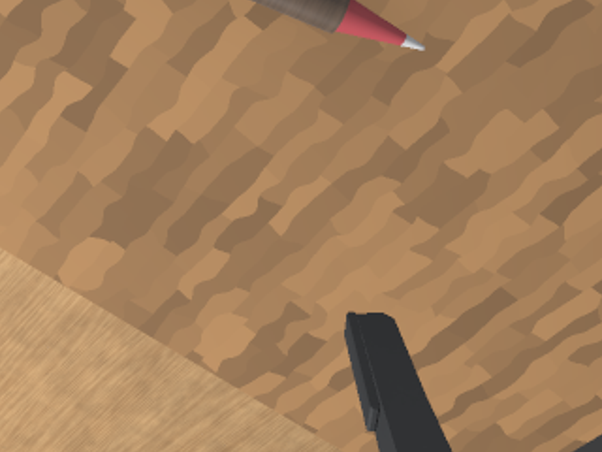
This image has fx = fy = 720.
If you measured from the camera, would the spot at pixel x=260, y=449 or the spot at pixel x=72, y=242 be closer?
The spot at pixel x=72, y=242.
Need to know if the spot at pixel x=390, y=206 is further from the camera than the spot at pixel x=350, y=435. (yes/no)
No.
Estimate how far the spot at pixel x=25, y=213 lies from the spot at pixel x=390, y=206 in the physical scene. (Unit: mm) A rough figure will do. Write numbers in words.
One hundred sixty-five millimetres.
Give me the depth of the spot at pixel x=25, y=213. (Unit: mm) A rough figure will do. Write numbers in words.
Three hundred fifteen millimetres.
